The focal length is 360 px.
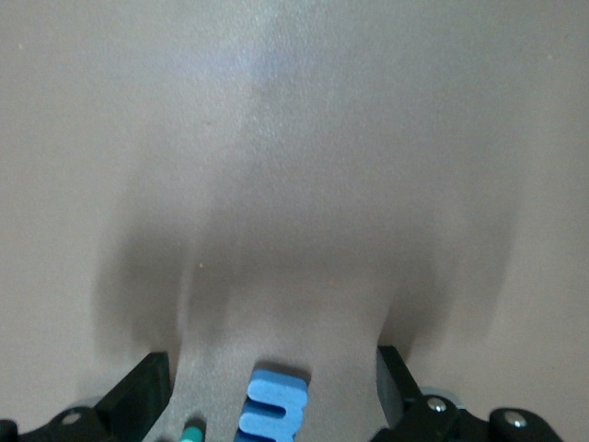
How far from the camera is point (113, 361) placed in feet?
0.469

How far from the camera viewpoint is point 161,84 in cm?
13.2

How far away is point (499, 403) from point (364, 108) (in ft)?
0.443

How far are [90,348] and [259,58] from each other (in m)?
0.132

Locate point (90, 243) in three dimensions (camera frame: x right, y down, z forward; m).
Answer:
(-0.080, 0.008, 0.137)

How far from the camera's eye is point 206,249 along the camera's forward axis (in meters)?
0.139

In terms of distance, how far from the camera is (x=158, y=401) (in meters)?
0.139

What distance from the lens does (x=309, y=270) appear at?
0.141 m

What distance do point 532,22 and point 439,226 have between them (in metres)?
0.084

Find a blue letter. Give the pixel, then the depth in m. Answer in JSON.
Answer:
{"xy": [274, 407], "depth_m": 0.143}

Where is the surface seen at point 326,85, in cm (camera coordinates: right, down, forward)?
(1.1, -5.1, 13.3)

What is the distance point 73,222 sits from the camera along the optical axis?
5.37 inches

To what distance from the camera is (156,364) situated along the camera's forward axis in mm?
138

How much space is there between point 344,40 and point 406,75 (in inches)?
1.05

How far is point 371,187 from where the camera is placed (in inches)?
5.43
